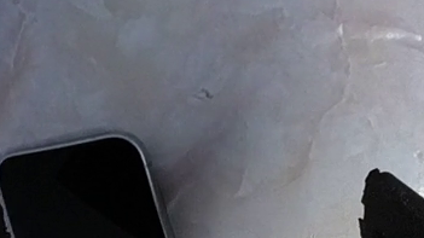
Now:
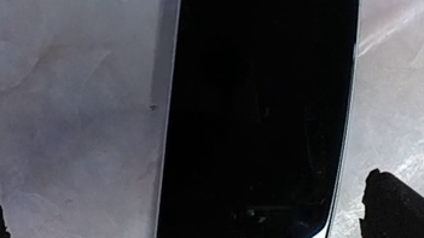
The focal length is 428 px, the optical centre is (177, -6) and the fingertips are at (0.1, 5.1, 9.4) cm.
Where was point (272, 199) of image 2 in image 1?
out of view
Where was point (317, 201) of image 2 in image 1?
out of view
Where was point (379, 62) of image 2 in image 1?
[201, 203]
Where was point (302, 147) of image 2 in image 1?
out of view
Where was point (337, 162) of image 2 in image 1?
out of view
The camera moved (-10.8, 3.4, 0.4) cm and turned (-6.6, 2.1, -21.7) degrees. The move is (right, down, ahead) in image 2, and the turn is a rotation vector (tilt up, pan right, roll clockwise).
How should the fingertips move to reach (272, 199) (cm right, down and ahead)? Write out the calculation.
In image 1: out of view, so can't triangulate
Estimated depth: about 15.2 cm
Right of the camera: about 3.7 cm
Down from the camera: about 8.1 cm
Offset = (right, down, depth) - fingertips = (3.7, 8.1, 15.2) - (0.1, 5.1, 9.4) = (3.6, 3.0, 5.8) cm
Would the fingertips close on that exact spot? no
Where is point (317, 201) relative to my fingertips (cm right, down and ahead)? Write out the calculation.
In image 1: out of view, so can't triangulate
Estimated depth: about 15.0 cm
Right of the camera: about 5.5 cm
Down from the camera: about 8.2 cm
Offset = (right, down, depth) - fingertips = (5.5, 8.2, 15.0) - (0.1, 5.1, 9.4) = (5.4, 3.1, 5.6) cm
Would the fingertips close on that exact spot? no
